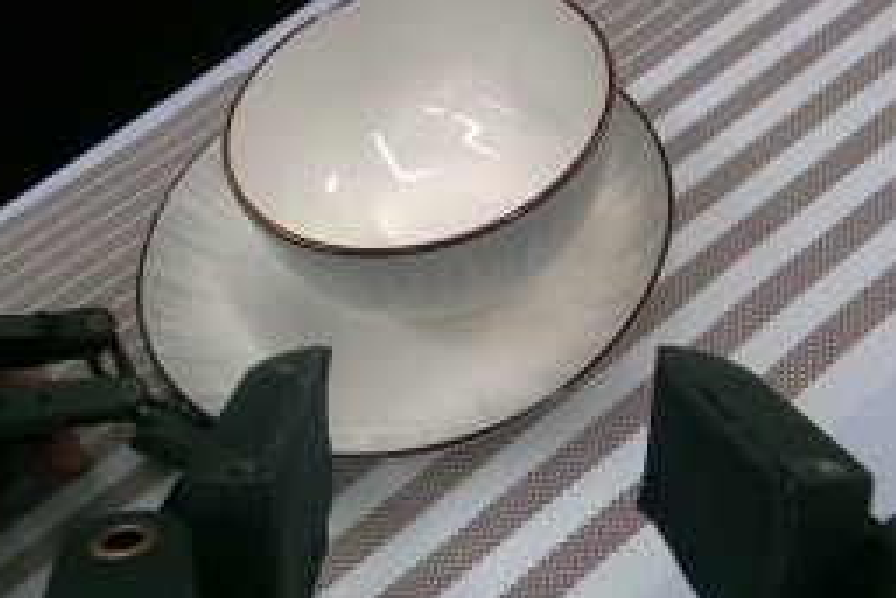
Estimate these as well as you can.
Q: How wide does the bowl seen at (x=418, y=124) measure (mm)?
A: 111 mm
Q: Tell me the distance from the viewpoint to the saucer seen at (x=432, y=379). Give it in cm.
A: 24.2 cm
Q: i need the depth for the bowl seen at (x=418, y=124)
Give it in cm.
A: 26.5 cm
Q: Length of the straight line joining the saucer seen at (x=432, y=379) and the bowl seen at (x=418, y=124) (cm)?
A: 9.1 cm
